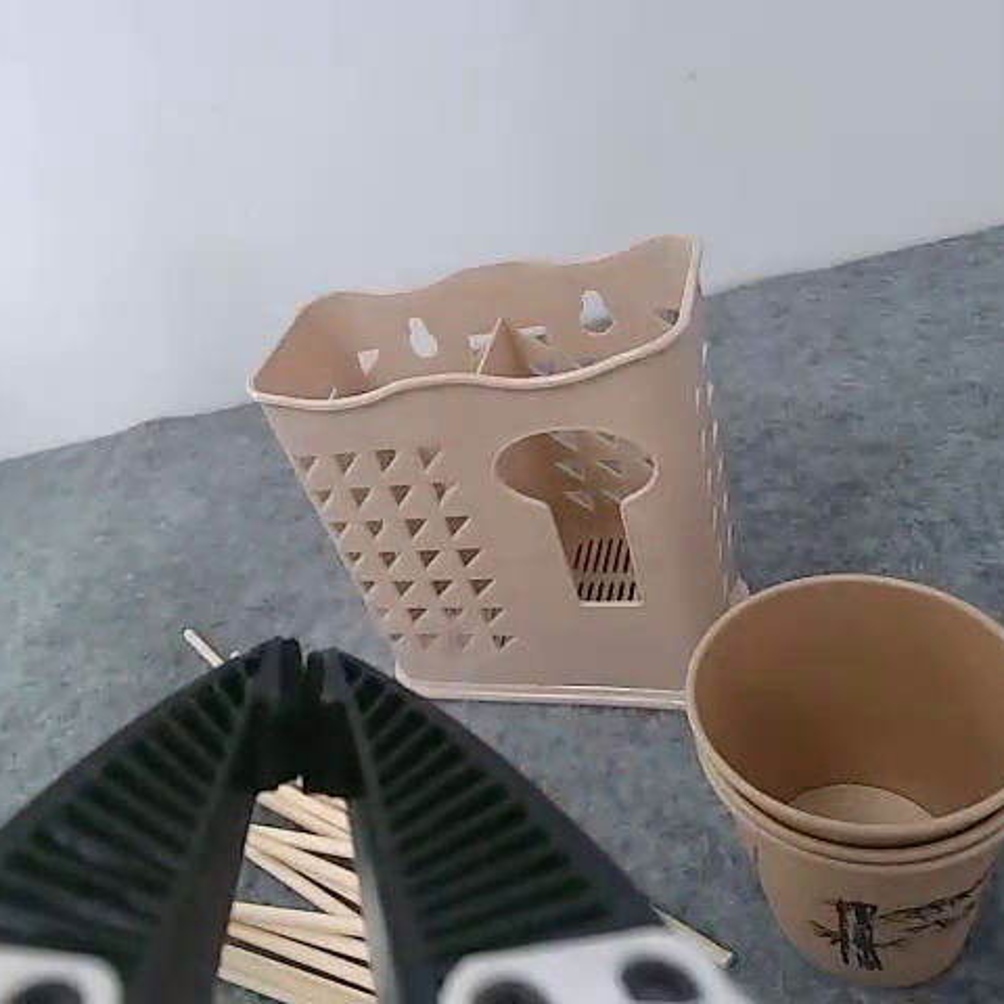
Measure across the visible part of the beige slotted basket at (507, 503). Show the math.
Actual size ≈ 16.8 cm
Edges: (468, 271), (520, 699)
Size in the image = √((520 - 468)² + (699 - 271)²) = 431 px
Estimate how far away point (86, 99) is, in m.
0.554
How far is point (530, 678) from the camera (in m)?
0.374
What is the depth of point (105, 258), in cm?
61.7
